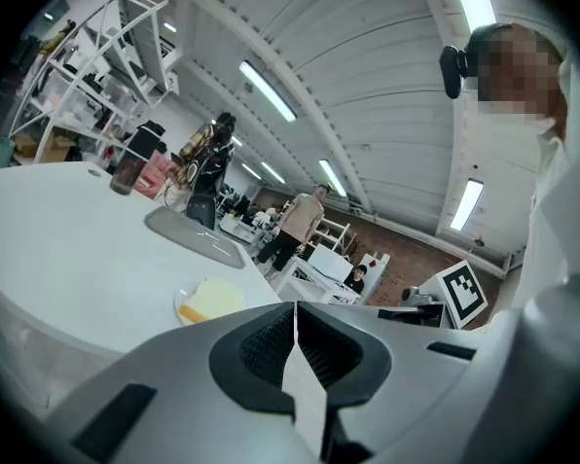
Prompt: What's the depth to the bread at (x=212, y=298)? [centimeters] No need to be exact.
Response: ~24 centimeters

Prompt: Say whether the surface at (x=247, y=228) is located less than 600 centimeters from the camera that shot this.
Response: yes

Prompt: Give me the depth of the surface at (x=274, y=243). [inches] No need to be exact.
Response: ~83 inches

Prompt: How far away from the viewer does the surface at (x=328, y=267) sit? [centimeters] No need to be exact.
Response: ~144 centimeters

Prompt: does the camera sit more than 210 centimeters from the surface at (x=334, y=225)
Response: yes

